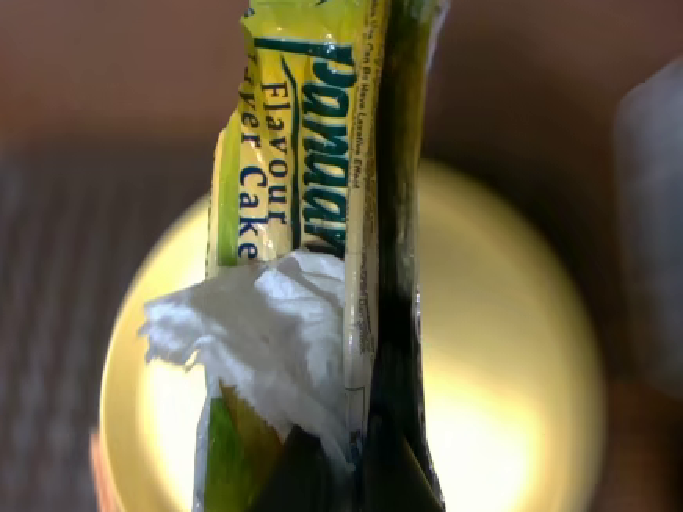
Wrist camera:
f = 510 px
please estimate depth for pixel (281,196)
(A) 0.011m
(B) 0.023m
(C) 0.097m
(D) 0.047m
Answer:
(C)
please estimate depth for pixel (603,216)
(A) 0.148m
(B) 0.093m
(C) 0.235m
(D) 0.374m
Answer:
(C)
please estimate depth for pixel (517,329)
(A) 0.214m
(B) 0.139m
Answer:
(A)
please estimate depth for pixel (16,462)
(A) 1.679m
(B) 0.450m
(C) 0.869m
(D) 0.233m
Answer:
(D)
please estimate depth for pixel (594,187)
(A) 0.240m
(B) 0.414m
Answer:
(A)
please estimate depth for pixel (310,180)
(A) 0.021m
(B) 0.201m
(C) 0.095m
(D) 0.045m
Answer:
(C)
